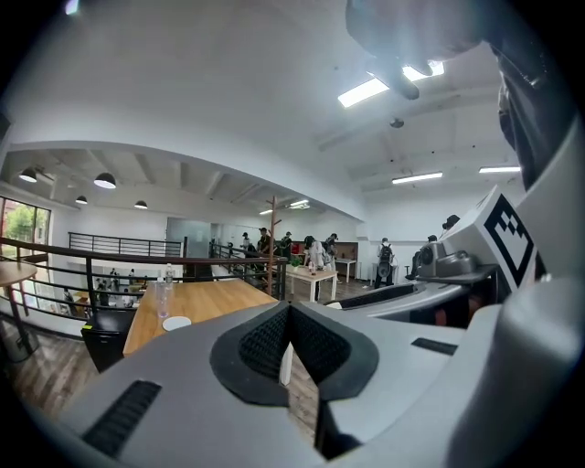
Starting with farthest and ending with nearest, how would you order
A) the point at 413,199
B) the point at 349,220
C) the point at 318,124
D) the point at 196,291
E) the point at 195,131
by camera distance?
the point at 349,220
the point at 413,199
the point at 318,124
the point at 195,131
the point at 196,291

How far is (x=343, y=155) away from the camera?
299.4 cm

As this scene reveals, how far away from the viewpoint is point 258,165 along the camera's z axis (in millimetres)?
1810

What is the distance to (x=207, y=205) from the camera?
598.8 centimetres

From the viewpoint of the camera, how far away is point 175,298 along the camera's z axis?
79.7cm

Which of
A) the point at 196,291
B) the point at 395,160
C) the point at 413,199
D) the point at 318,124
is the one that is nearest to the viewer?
the point at 196,291

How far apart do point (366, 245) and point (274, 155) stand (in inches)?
159.71

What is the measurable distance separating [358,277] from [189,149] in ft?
17.731

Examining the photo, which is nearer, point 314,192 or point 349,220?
point 314,192

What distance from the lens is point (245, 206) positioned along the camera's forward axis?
6.168m

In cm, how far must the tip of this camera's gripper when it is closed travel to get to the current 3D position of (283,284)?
217.0

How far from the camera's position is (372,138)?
2.275 m

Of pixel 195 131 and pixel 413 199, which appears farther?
pixel 413 199

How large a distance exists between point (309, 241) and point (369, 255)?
287.3cm

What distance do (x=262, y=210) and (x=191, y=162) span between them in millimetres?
4763

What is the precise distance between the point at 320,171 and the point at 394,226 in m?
3.038

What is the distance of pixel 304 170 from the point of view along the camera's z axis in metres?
2.488

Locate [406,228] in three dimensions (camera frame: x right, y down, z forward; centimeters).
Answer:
(356.4, -20.6, 353.3)

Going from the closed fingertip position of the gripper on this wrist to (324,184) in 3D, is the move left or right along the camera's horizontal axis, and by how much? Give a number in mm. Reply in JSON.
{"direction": "right", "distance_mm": 742}

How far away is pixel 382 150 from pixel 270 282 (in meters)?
3.537

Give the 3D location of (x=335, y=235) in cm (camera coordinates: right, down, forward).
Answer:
(165.7, 2.5, 503.7)

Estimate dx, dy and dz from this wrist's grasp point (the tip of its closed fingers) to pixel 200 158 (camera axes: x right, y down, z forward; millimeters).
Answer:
(-1038, -925, 1184)

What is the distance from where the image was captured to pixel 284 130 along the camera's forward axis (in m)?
2.234

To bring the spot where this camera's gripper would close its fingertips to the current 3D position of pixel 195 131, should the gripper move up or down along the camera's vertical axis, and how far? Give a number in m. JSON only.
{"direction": "up", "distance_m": 1.321}

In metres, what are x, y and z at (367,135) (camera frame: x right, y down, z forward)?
(1.563, -2.014, 2.231)

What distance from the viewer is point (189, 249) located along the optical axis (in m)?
6.005

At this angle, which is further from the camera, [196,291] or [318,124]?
[318,124]
